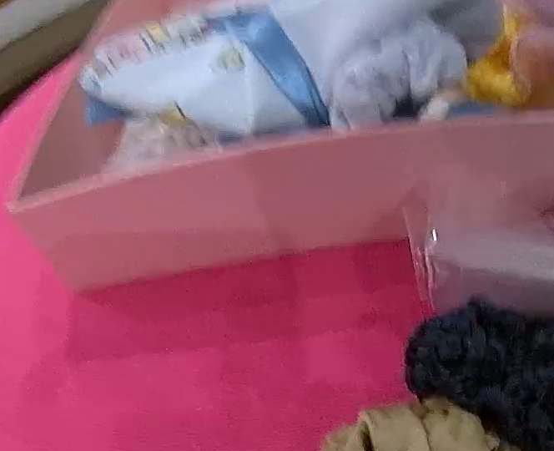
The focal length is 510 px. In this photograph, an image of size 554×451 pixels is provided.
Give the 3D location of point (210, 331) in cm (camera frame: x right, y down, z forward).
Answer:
(-2.3, 3.5, 17.8)

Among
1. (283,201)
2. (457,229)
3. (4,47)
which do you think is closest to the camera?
(457,229)

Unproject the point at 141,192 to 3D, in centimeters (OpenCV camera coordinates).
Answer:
(-4.3, -1.2, 16.6)

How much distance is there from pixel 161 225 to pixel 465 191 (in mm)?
99

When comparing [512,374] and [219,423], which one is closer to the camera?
[512,374]

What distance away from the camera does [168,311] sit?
0.187m

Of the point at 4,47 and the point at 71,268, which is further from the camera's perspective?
the point at 4,47

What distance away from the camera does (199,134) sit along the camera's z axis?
19.4 cm

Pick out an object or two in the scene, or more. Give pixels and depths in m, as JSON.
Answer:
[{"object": "worktop", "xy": [137, 387], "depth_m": 0.170}, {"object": "pink box", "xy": [304, 195], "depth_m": 0.170}]

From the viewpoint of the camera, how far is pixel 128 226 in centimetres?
17.8

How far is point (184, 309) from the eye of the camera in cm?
18.6

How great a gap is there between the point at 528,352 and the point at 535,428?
2.0 cm

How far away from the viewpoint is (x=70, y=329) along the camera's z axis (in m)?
0.194

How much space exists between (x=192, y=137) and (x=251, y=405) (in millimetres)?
100

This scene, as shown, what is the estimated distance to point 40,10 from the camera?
4.233ft

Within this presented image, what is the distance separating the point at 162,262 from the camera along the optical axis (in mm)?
194

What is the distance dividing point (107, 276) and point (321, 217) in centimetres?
8.5

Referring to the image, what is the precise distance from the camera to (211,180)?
163mm
